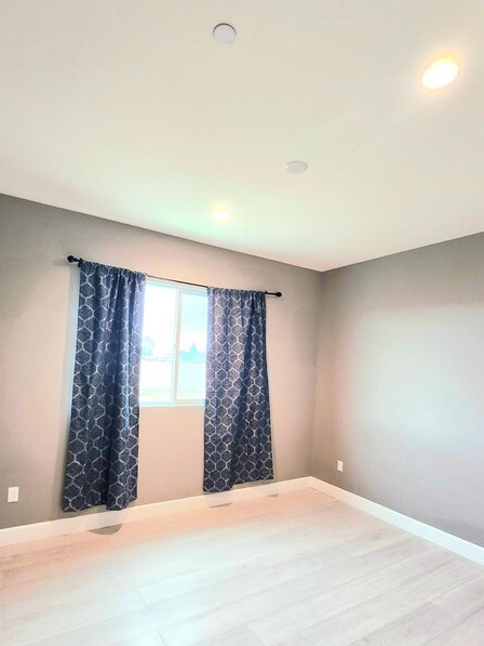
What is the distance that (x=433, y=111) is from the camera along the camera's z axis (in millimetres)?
1597

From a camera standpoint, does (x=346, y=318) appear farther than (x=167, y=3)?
Yes

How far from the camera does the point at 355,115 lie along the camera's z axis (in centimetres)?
163

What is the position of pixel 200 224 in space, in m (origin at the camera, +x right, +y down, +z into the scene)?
(-0.35, -0.79, 2.92)

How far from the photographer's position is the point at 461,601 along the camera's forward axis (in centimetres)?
196

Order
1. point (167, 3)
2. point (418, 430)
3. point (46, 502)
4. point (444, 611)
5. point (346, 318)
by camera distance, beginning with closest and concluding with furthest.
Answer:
point (167, 3) → point (444, 611) → point (46, 502) → point (418, 430) → point (346, 318)

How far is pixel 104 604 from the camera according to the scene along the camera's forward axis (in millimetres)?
1757

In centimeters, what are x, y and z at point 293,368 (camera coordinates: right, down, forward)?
(58, 56, 387)

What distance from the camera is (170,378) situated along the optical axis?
10.4 ft

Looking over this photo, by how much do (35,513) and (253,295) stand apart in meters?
2.66

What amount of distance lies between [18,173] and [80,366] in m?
1.36

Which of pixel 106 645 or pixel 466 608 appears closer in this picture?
pixel 106 645

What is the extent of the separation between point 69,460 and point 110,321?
1.14 m

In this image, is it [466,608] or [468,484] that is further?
[468,484]

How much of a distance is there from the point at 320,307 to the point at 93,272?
2553 millimetres

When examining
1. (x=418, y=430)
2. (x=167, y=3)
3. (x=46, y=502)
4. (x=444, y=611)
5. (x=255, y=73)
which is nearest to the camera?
(x=167, y=3)

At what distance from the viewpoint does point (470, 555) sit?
2457 millimetres

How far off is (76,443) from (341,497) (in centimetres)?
270

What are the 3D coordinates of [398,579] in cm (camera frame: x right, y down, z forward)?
(104, 173, 214)

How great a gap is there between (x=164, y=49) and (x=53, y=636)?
8.61 feet

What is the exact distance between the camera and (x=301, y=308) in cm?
400

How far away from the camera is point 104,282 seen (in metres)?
2.76

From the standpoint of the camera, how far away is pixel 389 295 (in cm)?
341
